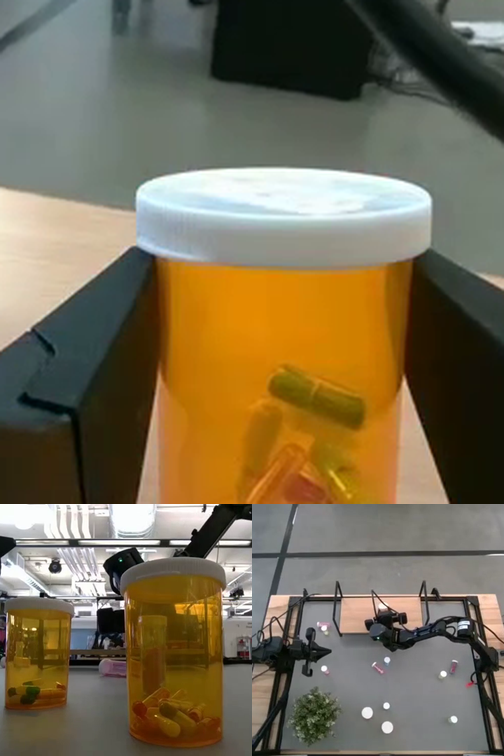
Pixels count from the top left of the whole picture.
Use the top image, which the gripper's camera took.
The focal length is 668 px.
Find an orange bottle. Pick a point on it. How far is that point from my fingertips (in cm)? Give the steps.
Where the fingertips would meet: at (293, 283), depth ≈ 10.9 cm
Orange bottle: at (285, 346), depth ≈ 8.8 cm
Ahead = object depth − fingertip depth = 8.8 − 10.9 = -2.1 cm
Right of the fingertips ≈ -0.3 cm
Down from the fingertips ≈ 0.5 cm
Distance = √(ahead² + right² + down²) = √((-2.1)² + (-0.3)² + 0.5²) = 2.2 cm
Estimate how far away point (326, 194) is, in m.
0.10
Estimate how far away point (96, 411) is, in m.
0.07
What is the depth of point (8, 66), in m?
2.33
